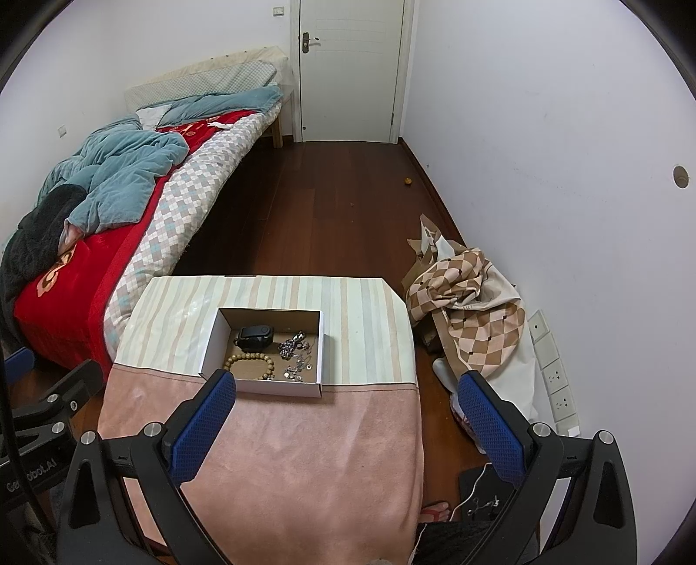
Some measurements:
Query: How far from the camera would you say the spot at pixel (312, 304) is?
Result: 48.9 cm
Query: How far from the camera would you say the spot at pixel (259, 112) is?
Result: 127.3 cm
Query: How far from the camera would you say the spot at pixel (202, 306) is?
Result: 47.3 cm
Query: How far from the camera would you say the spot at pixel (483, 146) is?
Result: 87.6 cm
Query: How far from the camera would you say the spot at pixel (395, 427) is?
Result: 36.0 cm
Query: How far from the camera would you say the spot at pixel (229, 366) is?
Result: 40.0 cm
